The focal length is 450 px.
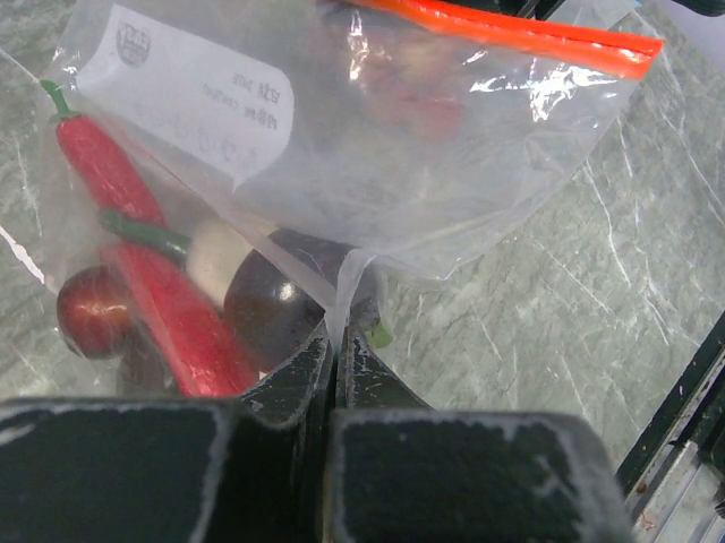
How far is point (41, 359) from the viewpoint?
0.256 metres

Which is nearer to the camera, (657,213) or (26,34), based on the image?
(26,34)

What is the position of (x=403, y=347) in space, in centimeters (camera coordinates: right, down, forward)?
(2.9, 5.1, 30.8)

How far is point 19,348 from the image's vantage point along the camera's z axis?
0.836 ft

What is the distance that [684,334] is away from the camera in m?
0.367

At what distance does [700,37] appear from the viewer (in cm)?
46.5

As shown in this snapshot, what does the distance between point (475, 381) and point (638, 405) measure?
0.139m

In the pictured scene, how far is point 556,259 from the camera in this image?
0.355 meters

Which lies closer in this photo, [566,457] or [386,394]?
[566,457]

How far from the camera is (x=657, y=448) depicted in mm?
341

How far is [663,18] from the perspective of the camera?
459 mm

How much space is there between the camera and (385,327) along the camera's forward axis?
11.97 inches

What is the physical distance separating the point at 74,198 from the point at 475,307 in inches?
10.96

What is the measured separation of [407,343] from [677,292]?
0.250 metres

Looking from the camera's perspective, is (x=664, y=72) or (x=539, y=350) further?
(x=664, y=72)

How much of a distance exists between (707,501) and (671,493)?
0.031 meters

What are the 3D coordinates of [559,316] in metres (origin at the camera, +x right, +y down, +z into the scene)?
(0.153, 0.032, 0.343)
